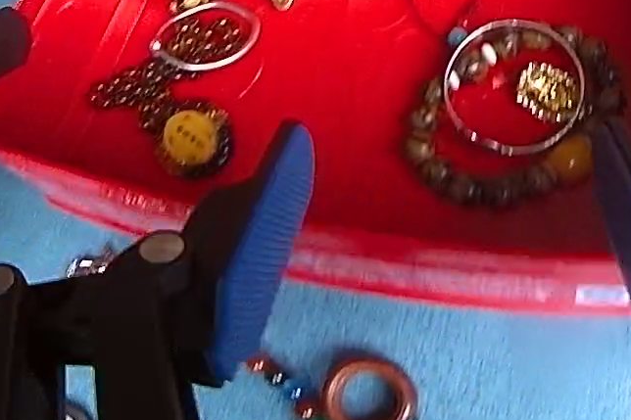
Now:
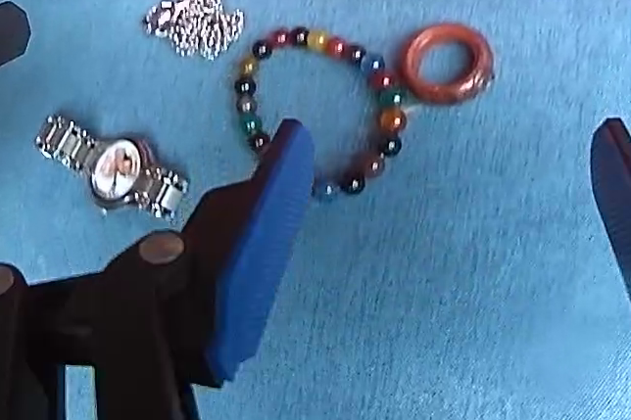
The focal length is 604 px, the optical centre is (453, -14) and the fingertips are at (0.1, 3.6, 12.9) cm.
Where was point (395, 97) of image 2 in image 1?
out of view
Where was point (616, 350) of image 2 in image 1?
out of view
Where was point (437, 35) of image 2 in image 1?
[359, 367]
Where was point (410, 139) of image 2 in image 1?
out of view
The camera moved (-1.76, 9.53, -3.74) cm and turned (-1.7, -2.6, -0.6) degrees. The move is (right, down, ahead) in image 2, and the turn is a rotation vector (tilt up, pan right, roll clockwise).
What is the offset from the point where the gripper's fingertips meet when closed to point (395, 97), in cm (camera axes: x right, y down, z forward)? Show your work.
Match in image 1: out of view, so can't triangulate
Estimated depth ≈ 18.4 cm
Right of the camera = (x - centre x) · depth / focal length = (395 - 453) · 18.4 / 604 = -1.8 cm
Down from the camera = (y - centre y) · depth / focal length = (97 - (-14)) · 18.4 / 604 = 3.4 cm
Offset = (right, down, depth) - fingertips = (-1.8, 3.4, 18.4) - (0.1, 3.6, 12.9) = (-1.9, -0.2, 5.5) cm
Between the fingers? no
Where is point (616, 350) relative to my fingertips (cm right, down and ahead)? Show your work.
Match in image 1: out of view, so can't triangulate
Estimated depth ≈ 12.9 cm
Right of the camera ≈ 4.2 cm
Down from the camera ≈ 9.3 cm
Offset = (right, down, depth) - fingertips = (4.2, 9.3, 12.9) - (0.1, 3.6, 12.9) = (4.1, 5.7, 0.0) cm
Between the fingers? no
